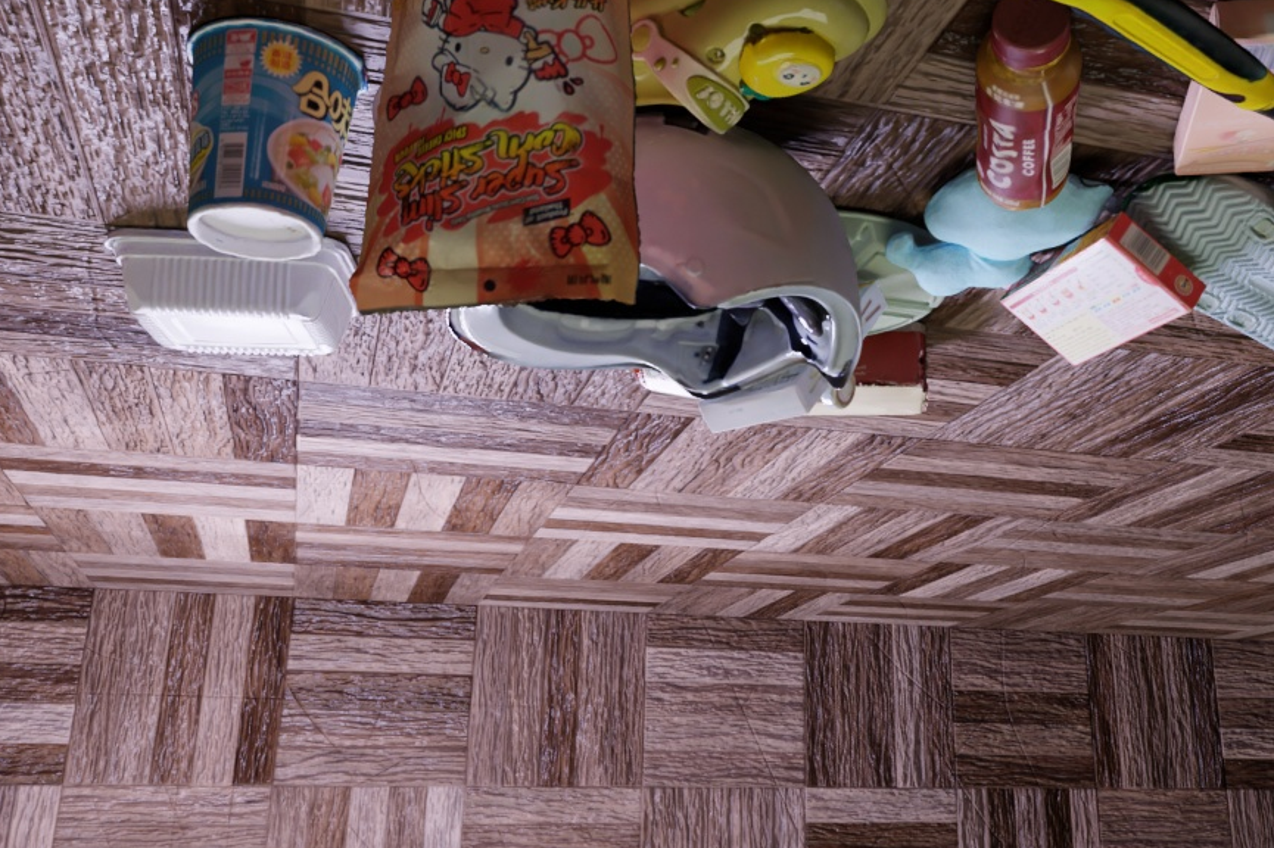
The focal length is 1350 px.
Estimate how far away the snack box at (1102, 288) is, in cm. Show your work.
Edge pixels: (1045, 342), (1168, 250)
True span ≈ 10.7 cm
Apparent span = √((1168 − 1045)² + (342 − 250)²) = 154 px
Distance = focal length × true span / apparent span = 1350 × 10.7 / 154 = 93.8 cm
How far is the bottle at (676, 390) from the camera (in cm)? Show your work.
Edge pixels: (637, 383), (852, 392)
True span ≈ 17.9 cm
Apparent span = √((852 − 637)² + (392 − 383)²) = 215 px
Distance = focal length × true span / apparent span = 1350 × 17.9 / 215 = 112.4 cm
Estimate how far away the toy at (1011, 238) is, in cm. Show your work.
Edge pixels: (923, 290), (1078, 177)
True span ≈ 13.1 cm
Apparent span = √((1078 − 923)² + (290 − 177)²) = 192 px
Distance = focal length × true span / apparent span = 1350 × 13.1 / 192 = 92.1 cm
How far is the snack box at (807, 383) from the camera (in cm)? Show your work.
Edge pixels: (706, 426), (885, 302)
True span ≈ 15.8 cm
Apparent span = √((885 − 706)² + (426 − 302)²) = 218 px
Distance = focal length × true span / apparent span = 1350 × 15.8 / 218 = 97.8 cm
